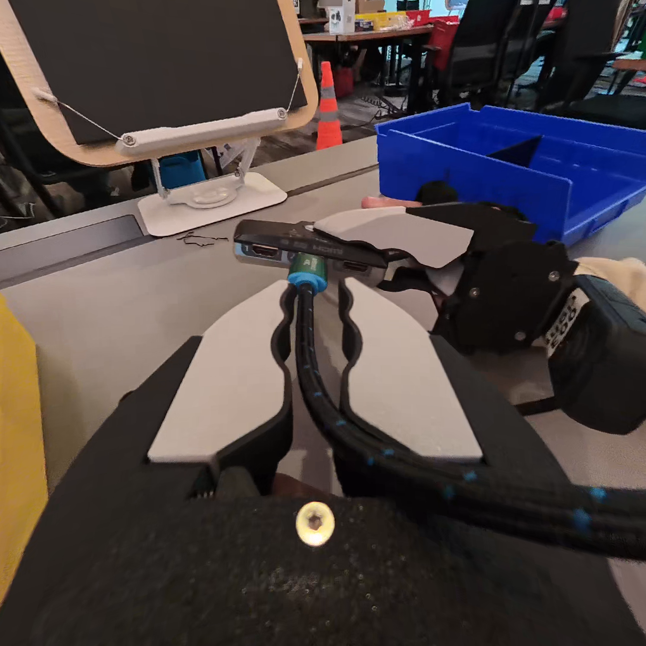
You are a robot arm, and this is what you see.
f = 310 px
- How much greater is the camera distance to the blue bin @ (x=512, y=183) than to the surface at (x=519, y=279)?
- Approx. 14.0 cm.
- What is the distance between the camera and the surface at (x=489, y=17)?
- Approx. 213.3 cm.
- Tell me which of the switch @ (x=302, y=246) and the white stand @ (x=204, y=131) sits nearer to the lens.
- The switch.
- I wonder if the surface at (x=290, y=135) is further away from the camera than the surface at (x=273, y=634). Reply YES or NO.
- YES.
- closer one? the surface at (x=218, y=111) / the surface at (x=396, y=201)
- The surface at (x=396, y=201).
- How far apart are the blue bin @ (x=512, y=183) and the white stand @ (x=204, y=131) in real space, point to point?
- Approx. 35.2 cm.
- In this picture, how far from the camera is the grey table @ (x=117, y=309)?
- Approx. 34.0 cm.
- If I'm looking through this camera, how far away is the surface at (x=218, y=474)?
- Approx. 6.3 cm.
